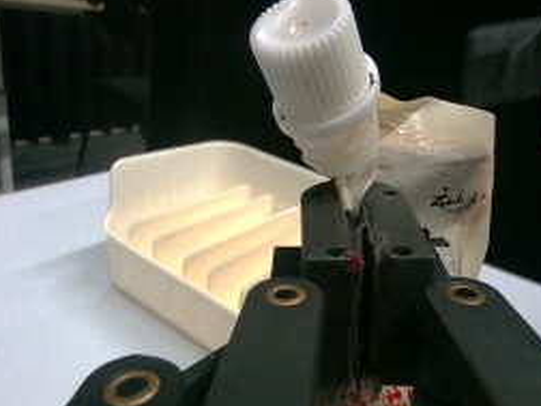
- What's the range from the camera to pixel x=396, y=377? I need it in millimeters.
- 81 mm
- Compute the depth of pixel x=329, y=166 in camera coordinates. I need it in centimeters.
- 9.4 cm
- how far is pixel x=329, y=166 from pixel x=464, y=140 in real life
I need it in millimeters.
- 37 mm
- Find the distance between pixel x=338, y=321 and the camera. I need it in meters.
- 0.079 m
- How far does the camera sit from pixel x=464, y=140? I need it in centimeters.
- 10.7 cm
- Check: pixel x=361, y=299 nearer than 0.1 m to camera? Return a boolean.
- true
